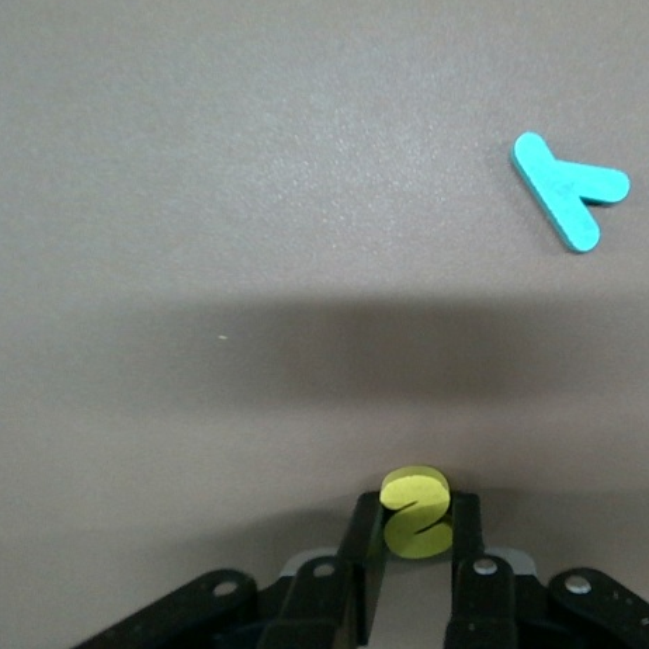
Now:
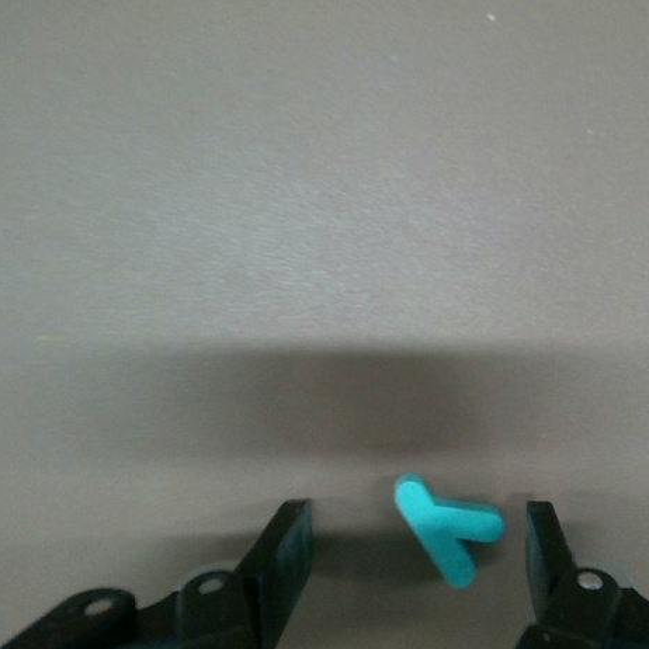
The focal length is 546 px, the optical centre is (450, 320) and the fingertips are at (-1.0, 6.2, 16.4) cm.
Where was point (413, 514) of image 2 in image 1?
[533, 167]
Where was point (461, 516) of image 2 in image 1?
[586, 172]
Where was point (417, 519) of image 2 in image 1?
[538, 172]
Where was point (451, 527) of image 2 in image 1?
[575, 184]
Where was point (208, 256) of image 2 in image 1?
out of view
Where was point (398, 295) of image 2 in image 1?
out of view
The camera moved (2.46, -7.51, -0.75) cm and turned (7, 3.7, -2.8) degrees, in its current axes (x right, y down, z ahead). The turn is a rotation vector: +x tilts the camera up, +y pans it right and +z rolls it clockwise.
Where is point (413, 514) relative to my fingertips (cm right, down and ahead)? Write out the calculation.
In image 1: (533, 167)
Lens distortion: small
Without the rotation = (533, 167) rotated by (-7, -3.7, 2.8) degrees = (501, 241)
Parallax in y = 241 − 514 = -273 px
Pixels from centre = 241 − 320 = -79 px
Depth = (focal length × move down − pixels from centre × move ahead) / parallax = (546 × (-7.51) − (-79) × (-0.75)) / (-273) = (-4100.46 − 59.25) / (-273) = -4159.71 / (-273) = 15.2 cm
Right of the camera = (x − centre x) × depth / focal length = (413 − 450) × 15.2 / 546 = -1.0 cm
Down from the camera = (y − centre y) × depth / focal length = (514 − 320) × 15.2 / 546 = 5.4 cm
Offset = (right, down, depth) − fingertips = (-1.0, 5.4, 15.2) − (-1.0, 6.2, 16.4) = (0.0, -0.8, -1.2) cm
Between the fingers? yes
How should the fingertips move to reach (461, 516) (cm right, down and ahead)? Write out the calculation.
In image 1: (586, 172)
Lens distortion: small
Without the rotation = (586, 172) rotated by (-7, -3.7, 2.8) degrees = (551, 249)
Parallax in y = 249 − 516 = -267 px
Pixels from centre = 249 − 320 = -71 px
Depth = (focal length × move down − pixels from centre × move ahead) / parallax = (546 × (-7.51) − (-71) × (-0.75)) / (-267) = (-4100.46 − 53.25) / (-267) = -4153.71 / (-267) = 15.6 cm
Right of the camera = (x − centre x) × depth / focal length = (461 − 450) × 15.6 / 546 = 0.3 cm
Down from the camera = (y − centre y) × depth / focal length = (516 − 320) × 15.6 / 546 = 5.6 cm
Offset = (right, down, depth) − fingertips = (0.3, 5.6, 15.6) − (-1.0, 6.2, 16.4) = (1.3, -0.6, -0.8) cm
Between the fingers? yes
